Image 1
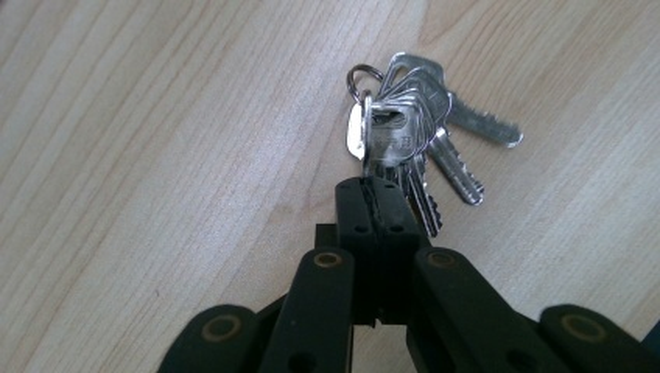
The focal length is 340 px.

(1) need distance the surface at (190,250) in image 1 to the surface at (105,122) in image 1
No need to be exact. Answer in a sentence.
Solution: The real-world distance between the surface at (190,250) in image 1 and the surface at (105,122) in image 1 is approximately 6 centimeters.
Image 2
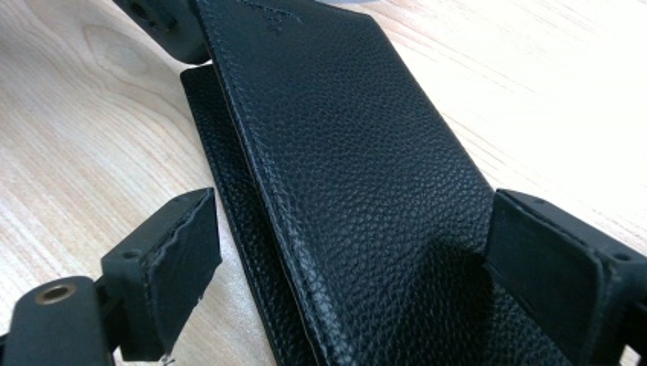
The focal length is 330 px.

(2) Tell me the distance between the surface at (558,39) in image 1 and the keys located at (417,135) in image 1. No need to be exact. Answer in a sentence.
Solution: Measured point to point, the surface at (558,39) in image 1 and the keys located at (417,135) in image 1 are 6 centimeters apart.
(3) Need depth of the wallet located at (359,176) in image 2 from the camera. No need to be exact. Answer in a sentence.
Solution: Relative to the camera, the wallet located at (359,176) in image 2 sits at a depth of 9 centimeters.
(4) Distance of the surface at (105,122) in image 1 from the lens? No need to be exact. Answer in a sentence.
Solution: The photo places the surface at (105,122) in image 1 at a depth of 12 centimeters.
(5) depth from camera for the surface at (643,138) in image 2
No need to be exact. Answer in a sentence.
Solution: The surface at (643,138) in image 2 sits 17 centimeters from the camera.
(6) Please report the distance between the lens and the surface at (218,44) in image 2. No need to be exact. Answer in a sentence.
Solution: Relative to the camera, the surface at (218,44) in image 2 sits at a depth of 10 centimeters.
